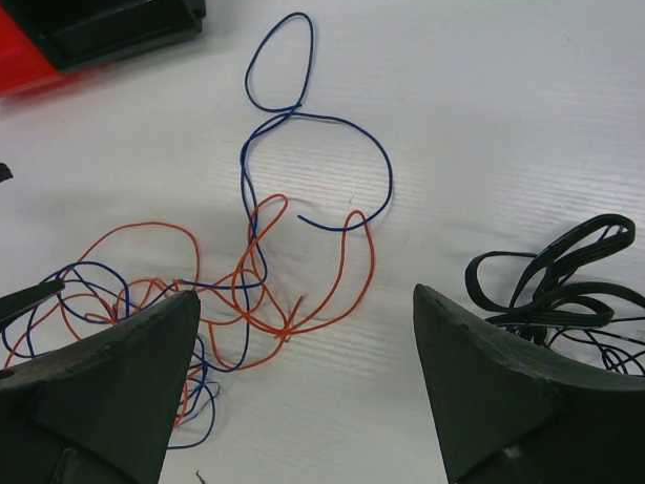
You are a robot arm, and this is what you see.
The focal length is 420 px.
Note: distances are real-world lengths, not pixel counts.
The spot at pixel (x=164, y=59) and the spot at pixel (x=420, y=265) are 0.234 metres apart.
From the lens, the spot at pixel (x=493, y=421) is about 0.082 metres away.
Measured from the camera, the spot at pixel (x=420, y=265) is 0.244 metres away.
The distance from the camera to the spot at pixel (x=334, y=375) is 0.262 metres.
The depth of the spot at pixel (x=164, y=59) is 0.301 metres.
The distance between the lens and the spot at pixel (x=143, y=70) is 0.307 metres.
